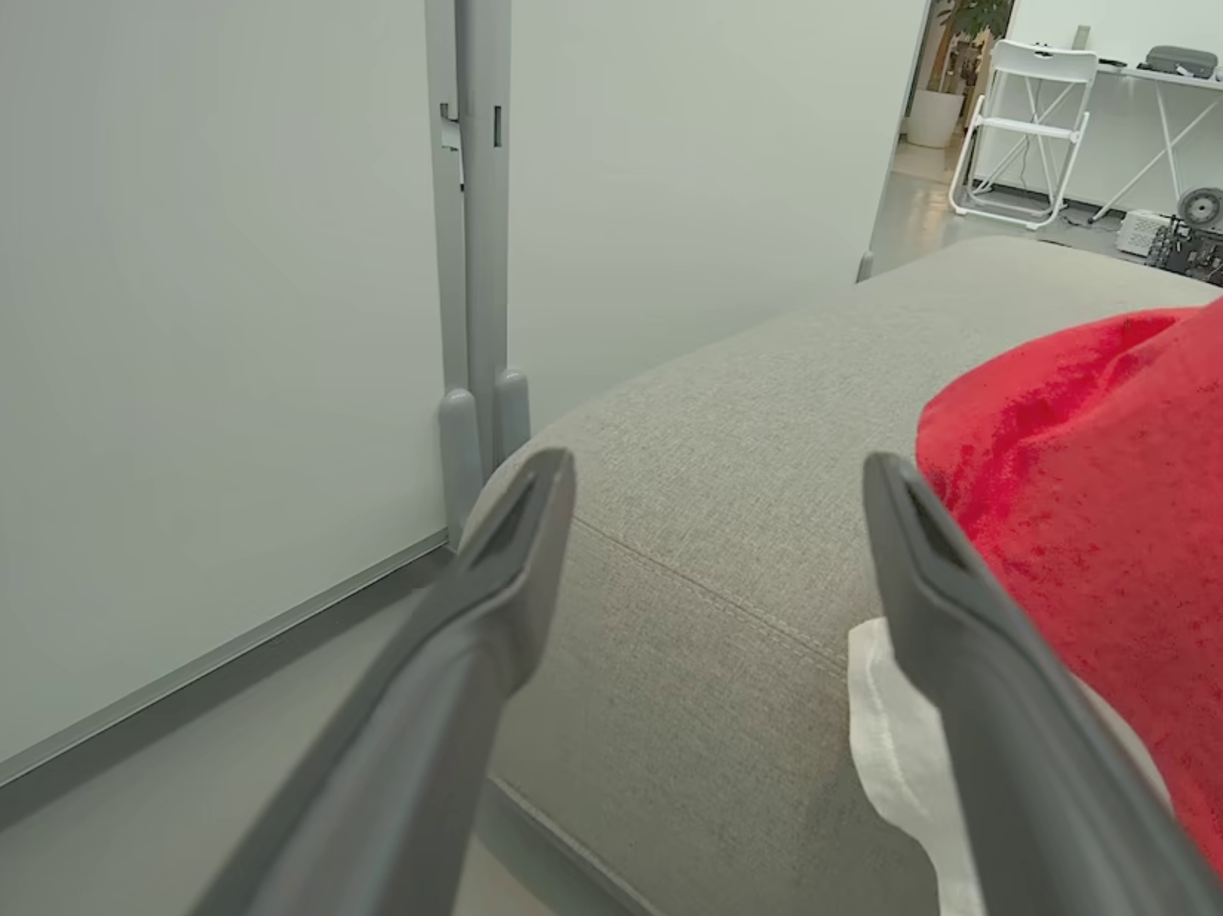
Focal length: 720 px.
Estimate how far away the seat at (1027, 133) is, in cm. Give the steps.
Actual span ~ 54.1 cm
Endpoints: (972, 117), (1078, 148)
Apparent span = sqrt((1078 - 972)**2 + (148 - 117)**2) = 110 px
Depth = focal length * actual span / apparent span = 720 * 54.1 / 110 = 354.1 cm
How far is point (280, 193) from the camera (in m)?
0.51
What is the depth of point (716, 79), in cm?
86.8
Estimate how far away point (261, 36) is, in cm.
46.3
